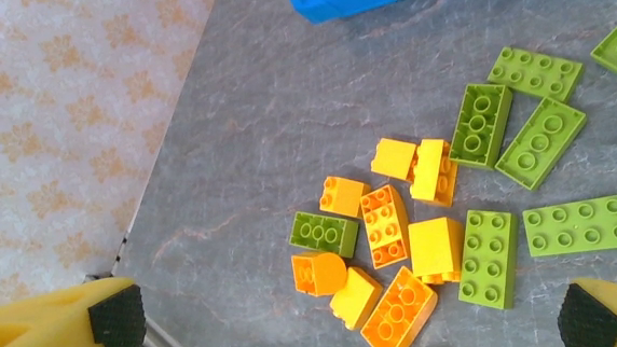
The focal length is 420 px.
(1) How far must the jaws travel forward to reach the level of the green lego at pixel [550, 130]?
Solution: 205 millimeters
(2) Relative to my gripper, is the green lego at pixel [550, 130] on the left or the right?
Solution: right
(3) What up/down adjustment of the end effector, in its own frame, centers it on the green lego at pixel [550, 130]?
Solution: down by 54 millimeters
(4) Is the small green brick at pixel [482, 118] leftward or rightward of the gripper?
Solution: right
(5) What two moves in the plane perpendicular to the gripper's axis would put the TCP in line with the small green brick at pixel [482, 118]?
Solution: right by 101 millimeters, down by 54 millimeters
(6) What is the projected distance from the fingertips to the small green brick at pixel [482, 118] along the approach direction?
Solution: 228 millimeters
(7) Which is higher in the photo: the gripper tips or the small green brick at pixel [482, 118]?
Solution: the small green brick at pixel [482, 118]
